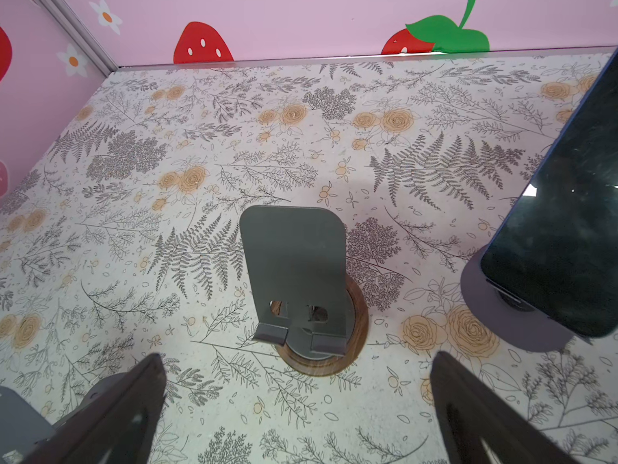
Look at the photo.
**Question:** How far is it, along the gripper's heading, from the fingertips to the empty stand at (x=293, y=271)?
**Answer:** 8.3 cm

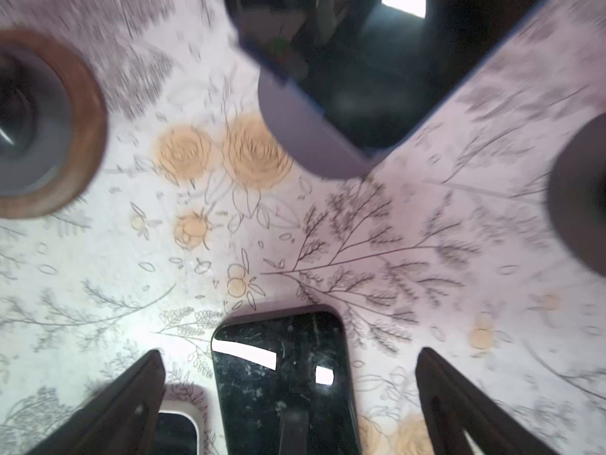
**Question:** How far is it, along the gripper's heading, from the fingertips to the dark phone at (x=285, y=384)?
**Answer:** 2.4 cm

